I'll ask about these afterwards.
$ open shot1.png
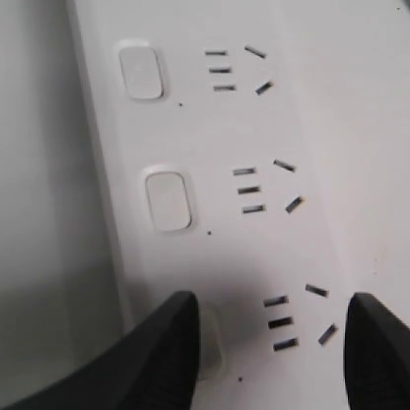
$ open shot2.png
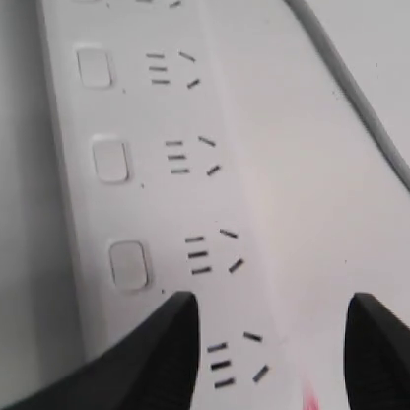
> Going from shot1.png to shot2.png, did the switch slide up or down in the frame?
down
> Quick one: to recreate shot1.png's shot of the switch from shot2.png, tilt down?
yes
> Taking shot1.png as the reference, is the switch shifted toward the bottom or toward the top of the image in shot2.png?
toward the bottom
